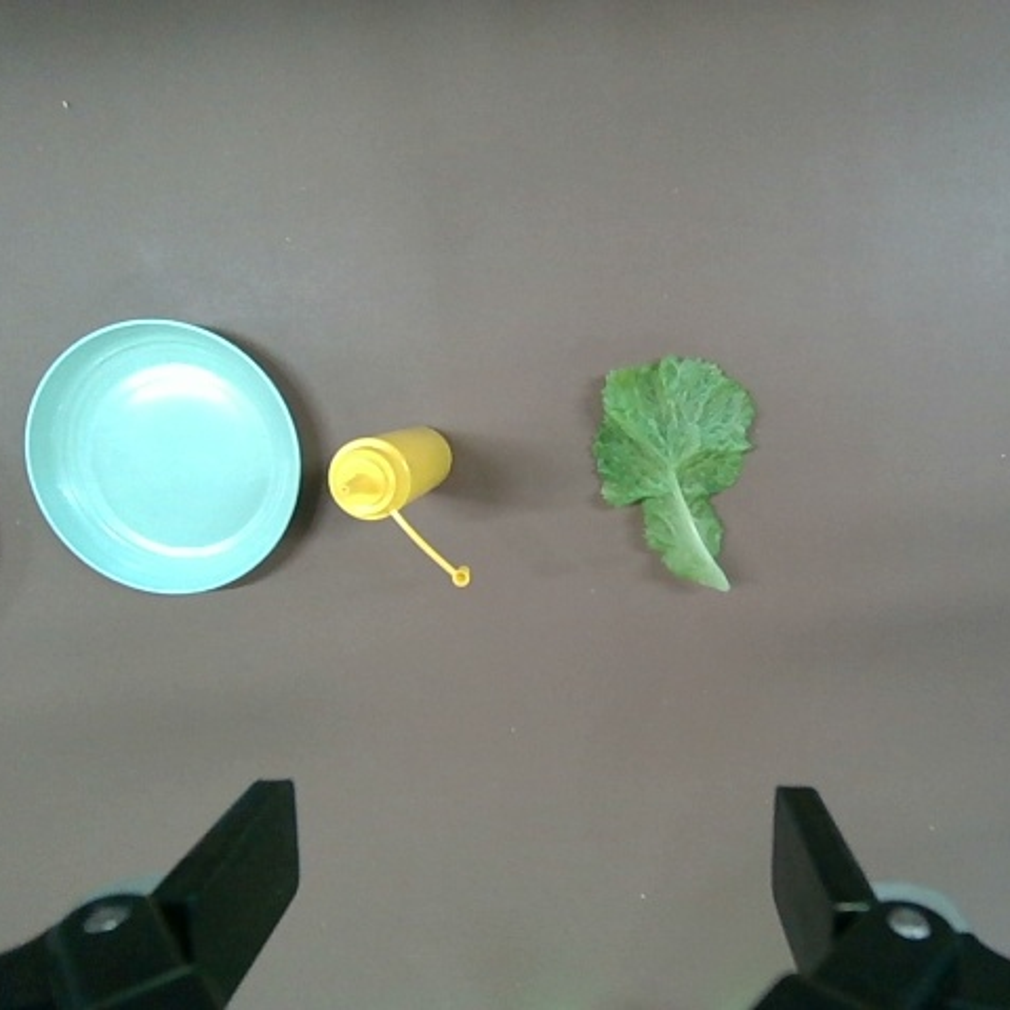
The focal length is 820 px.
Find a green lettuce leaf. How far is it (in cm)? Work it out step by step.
Position in the image: (678, 447)
Opposite edges: (654, 552), (686, 359)
Size in pixels = sqrt((686 - 654)^2 + (552 - 359)^2) = 196 px
Physical size ≈ 14.2 cm
Distance = focal length * physical size / size in pixels = 820 * 14.2 / 196 = 59.4 cm
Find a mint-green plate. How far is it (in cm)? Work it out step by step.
Position in the image: (163, 455)
Opposite edges: (26, 457), (301, 457)
Size in pixels = 301 - 26 = 275 px
Physical size ≈ 20.1 cm
Distance = focal length * physical size / size in pixels = 820 * 20.1 / 275 = 59.9 cm
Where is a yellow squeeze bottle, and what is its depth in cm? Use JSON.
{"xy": [394, 468], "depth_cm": 46.1}
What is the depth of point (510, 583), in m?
0.623
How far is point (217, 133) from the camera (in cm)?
56.8
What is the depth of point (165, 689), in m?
0.639
